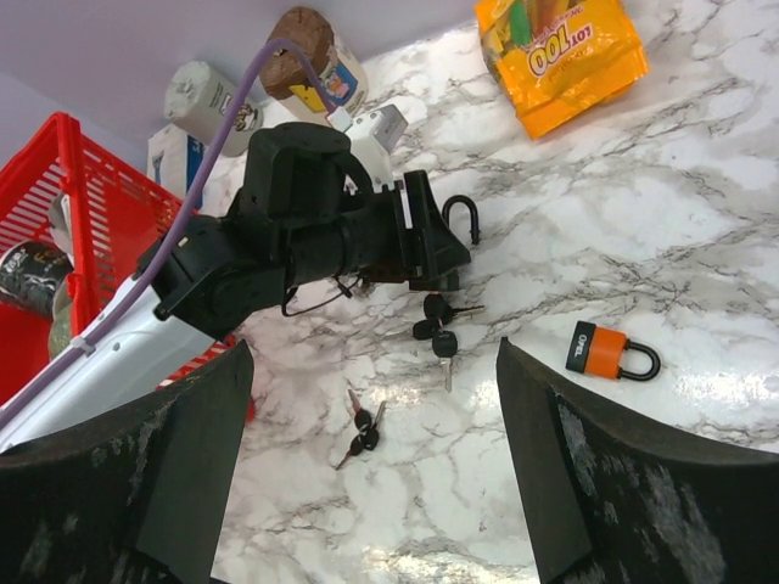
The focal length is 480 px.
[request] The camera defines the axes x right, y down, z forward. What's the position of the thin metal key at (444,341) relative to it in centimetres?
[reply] 5.4, 4.8, 49.6
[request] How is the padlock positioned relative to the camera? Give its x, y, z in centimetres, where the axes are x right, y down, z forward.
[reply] 17.7, 5.0, 41.3
